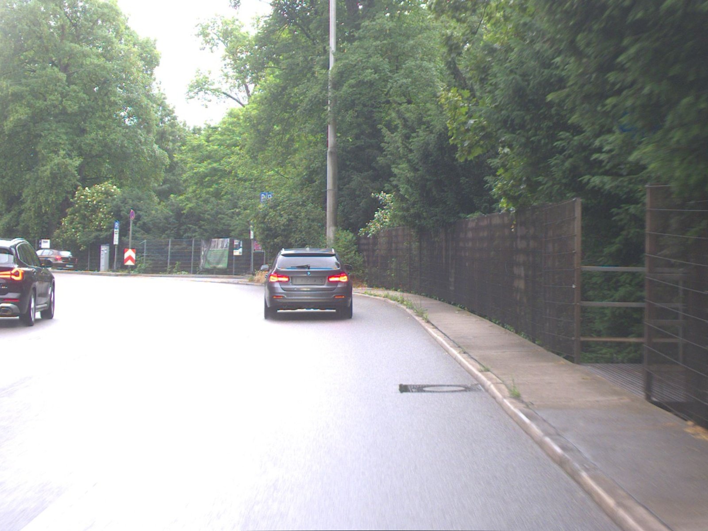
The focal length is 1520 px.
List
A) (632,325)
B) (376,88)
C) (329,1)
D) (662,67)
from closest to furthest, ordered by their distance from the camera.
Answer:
(662,67) → (632,325) → (376,88) → (329,1)

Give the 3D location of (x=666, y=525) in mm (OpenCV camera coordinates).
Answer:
(1595, 1316, 7724)

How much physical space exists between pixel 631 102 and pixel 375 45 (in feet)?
137

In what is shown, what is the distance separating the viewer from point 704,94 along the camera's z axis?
32.6 ft

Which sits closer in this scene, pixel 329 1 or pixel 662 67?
pixel 662 67

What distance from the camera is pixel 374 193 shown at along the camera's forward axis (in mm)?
53458

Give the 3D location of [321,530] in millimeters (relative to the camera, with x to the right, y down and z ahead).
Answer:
(-175, 1396, 8036)

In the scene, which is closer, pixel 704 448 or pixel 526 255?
pixel 704 448

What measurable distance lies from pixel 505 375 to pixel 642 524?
28.0 feet

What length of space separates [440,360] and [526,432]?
7439mm

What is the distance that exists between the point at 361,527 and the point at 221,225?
7225 centimetres

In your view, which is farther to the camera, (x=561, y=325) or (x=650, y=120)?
(x=561, y=325)

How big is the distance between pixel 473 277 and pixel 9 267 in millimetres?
10700

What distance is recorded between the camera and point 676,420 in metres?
12.0

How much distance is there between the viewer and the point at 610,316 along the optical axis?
66.0 ft

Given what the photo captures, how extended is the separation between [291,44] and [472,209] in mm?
30278

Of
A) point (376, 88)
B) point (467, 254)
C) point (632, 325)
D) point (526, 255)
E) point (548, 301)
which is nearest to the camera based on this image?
point (632, 325)

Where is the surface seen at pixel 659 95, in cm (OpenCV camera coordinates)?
(200, -111, 989)

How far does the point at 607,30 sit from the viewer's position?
1102cm

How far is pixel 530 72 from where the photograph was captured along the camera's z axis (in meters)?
19.5

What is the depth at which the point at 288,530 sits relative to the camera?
26.6ft

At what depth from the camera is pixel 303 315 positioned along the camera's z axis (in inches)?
1168

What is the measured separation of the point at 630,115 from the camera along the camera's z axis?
10.7m
